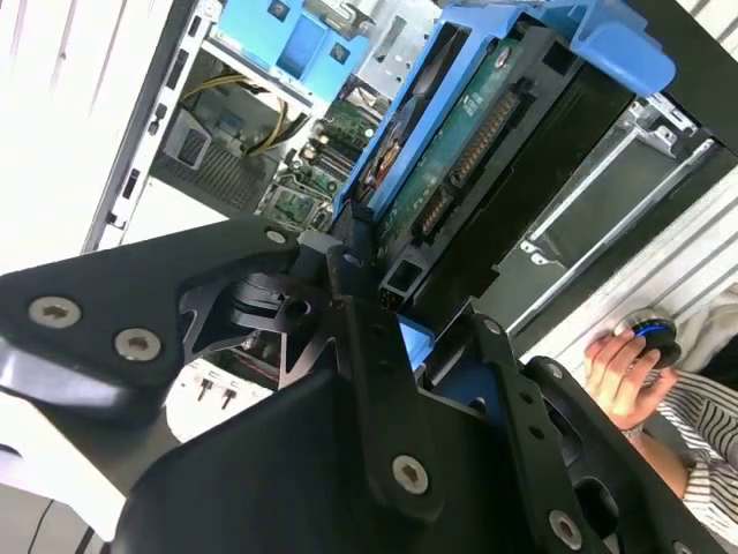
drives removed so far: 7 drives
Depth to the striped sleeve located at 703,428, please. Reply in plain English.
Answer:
About 0.836 metres.
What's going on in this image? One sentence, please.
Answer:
A black gripper reaches toward a drive in a blue bracket above an open computer case, while a person's hand holds a round knob-like device off to the right.
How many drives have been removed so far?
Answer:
7 drives
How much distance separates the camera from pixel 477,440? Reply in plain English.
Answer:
It's roughly 0.088 metres from the lens.
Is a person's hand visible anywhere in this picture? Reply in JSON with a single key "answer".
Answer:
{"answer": "yes"}
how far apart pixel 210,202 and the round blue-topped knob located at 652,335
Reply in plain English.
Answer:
Roughly 0.542 metres in a straight line.
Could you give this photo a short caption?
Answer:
Robot gripper working on an open computer
